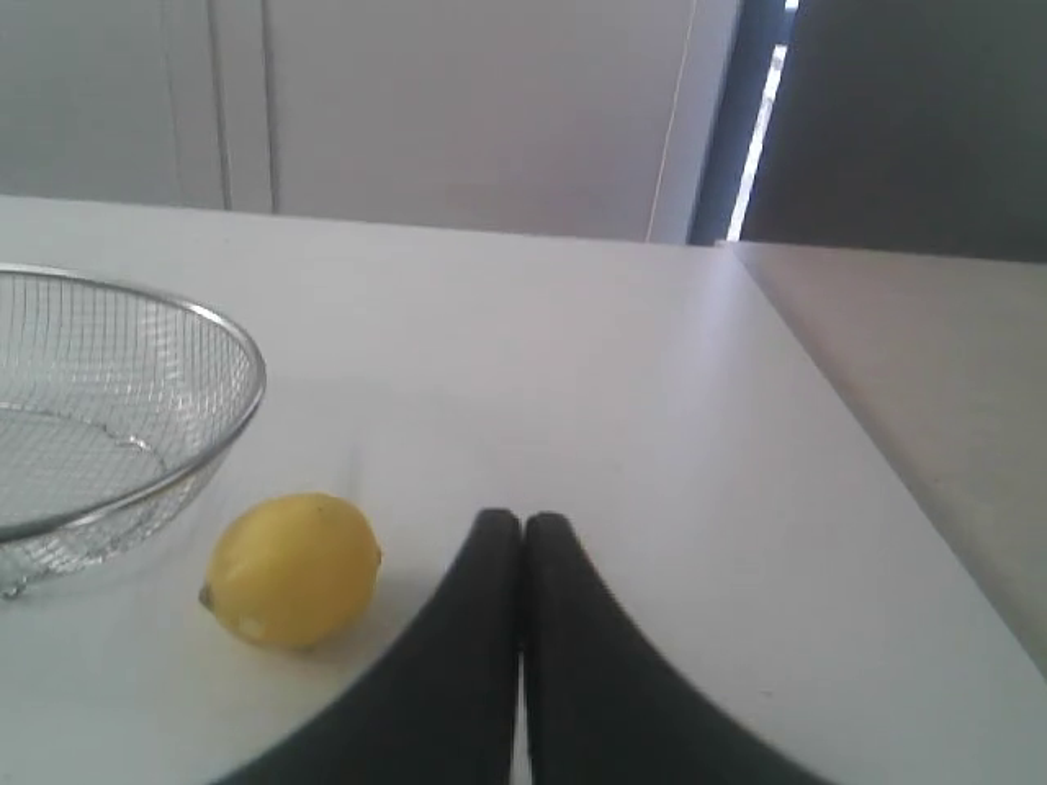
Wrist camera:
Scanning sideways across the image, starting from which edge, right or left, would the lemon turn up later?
right
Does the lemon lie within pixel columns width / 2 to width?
no
